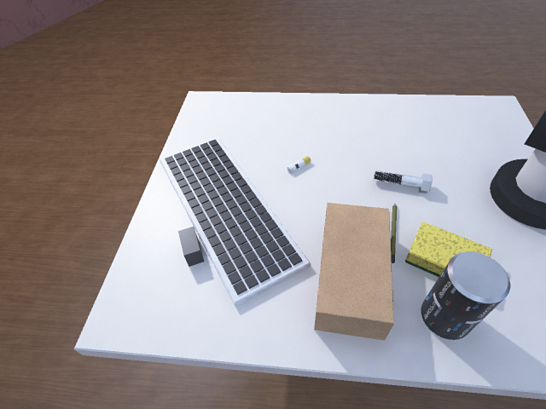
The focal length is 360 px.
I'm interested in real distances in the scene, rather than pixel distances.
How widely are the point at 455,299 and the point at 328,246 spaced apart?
172 mm

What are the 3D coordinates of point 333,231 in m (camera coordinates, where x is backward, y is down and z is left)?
(-0.523, 0.040, -0.090)

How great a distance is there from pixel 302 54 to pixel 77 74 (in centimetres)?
138.1

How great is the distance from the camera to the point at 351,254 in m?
0.496

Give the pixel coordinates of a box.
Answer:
[356,273]

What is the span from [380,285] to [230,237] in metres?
0.244

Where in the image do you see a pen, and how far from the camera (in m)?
[393,233], 0.580 m

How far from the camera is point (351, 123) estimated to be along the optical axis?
30.60 inches

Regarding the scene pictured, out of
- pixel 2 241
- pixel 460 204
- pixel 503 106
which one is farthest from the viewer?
pixel 2 241

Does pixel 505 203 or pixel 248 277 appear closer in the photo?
pixel 248 277

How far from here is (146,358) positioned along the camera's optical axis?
1.609 ft

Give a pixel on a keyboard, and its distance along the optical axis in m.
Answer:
[233, 221], 0.599 m

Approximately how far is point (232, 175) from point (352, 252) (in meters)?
0.281

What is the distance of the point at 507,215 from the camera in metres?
0.601

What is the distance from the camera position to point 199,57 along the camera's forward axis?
2.227 metres

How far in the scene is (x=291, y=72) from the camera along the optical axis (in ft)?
6.752

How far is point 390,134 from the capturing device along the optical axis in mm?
749

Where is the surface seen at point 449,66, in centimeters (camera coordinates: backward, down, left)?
(-202.3, -79.0, -100.4)

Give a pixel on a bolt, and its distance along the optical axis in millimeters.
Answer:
(406, 180), 632 millimeters

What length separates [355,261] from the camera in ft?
1.604

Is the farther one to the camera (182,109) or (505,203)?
(182,109)
